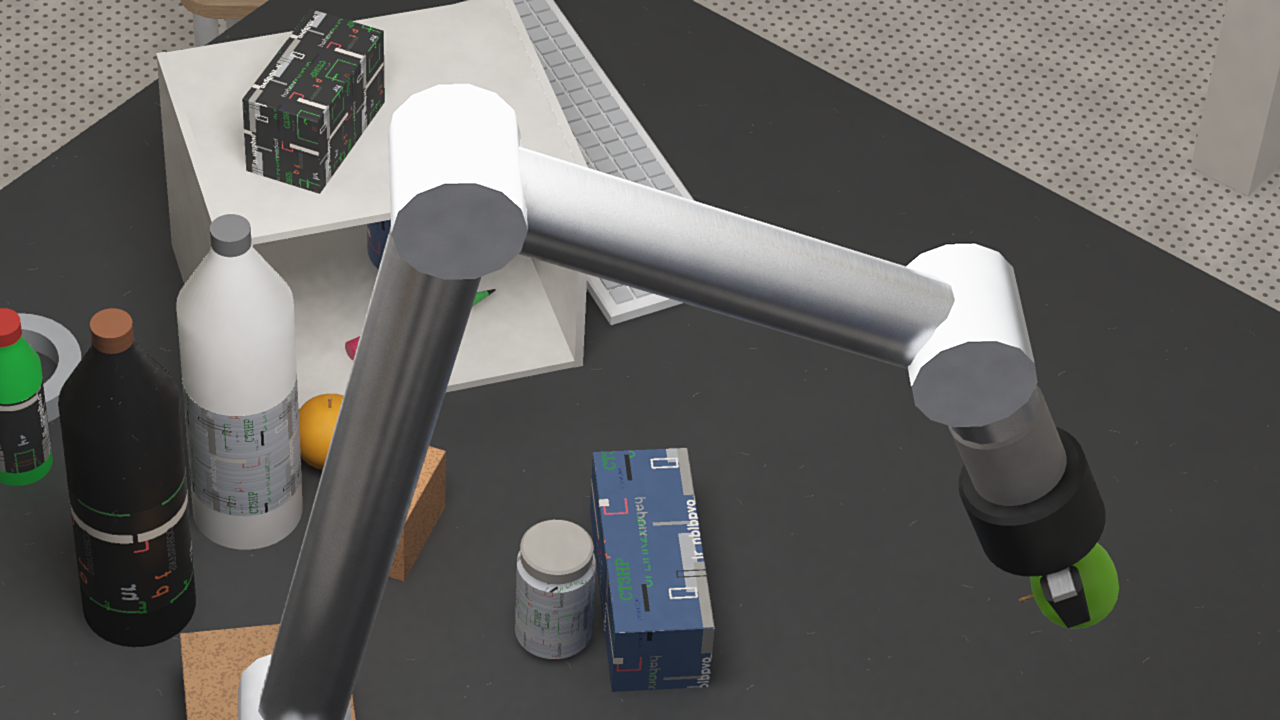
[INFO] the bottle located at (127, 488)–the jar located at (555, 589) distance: 33 centimeters
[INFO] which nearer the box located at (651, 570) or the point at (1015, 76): the box located at (651, 570)
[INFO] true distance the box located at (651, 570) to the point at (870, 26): 198 centimeters
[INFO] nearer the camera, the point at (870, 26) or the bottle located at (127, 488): the bottle located at (127, 488)
